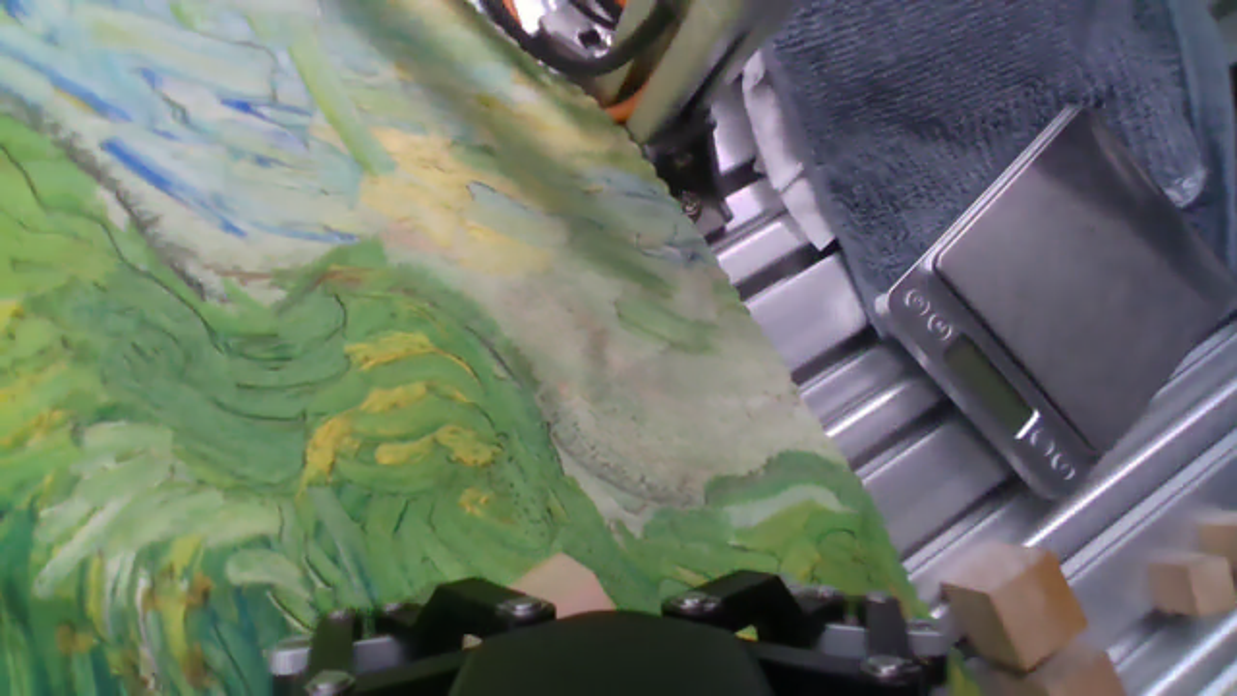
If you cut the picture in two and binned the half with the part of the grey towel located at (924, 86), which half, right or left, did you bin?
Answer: Right
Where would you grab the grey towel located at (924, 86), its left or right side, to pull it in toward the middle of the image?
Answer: Left
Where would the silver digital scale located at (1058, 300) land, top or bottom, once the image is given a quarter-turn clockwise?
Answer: Bottom
